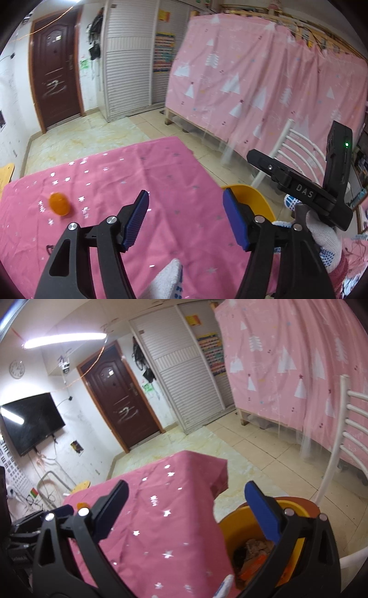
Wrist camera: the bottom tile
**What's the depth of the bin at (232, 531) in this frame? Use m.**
It's about 0.286 meters away.

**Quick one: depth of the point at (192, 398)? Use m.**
About 2.014 meters from the camera.

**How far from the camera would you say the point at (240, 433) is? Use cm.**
The depth is 162.7 centimeters.

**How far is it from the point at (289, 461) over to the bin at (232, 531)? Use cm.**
Roughly 103.7 centimeters.

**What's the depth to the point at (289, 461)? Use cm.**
I'd estimate 97.5 centimeters.

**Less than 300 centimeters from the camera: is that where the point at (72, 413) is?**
Yes

